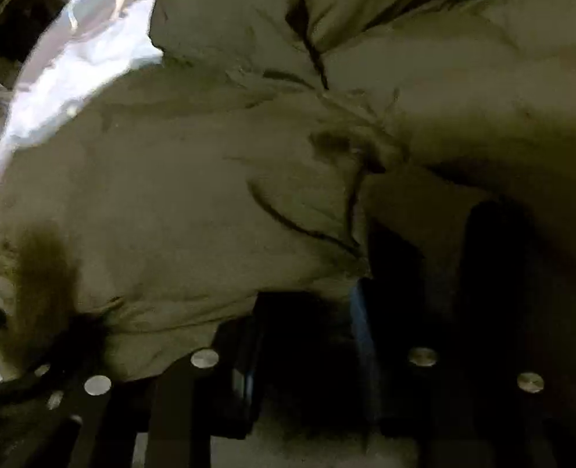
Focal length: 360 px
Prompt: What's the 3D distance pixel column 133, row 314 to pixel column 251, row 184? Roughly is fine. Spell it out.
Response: Eighty-nine millimetres

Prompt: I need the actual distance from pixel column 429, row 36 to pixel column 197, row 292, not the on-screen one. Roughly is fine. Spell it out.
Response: One hundred seventy millimetres

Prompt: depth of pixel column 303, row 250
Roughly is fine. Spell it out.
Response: One hundred forty-four millimetres

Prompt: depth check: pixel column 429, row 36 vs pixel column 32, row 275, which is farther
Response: Pixel column 32, row 275

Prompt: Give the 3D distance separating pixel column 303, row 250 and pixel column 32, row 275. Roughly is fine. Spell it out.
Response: One hundred seventy-three millimetres

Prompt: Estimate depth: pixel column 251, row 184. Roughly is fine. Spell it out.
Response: One hundred fifty-seven millimetres

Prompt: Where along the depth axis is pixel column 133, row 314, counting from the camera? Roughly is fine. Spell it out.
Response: One hundred sixty-seven millimetres

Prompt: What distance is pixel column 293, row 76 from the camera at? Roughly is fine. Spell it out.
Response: One hundred seventy-four millimetres

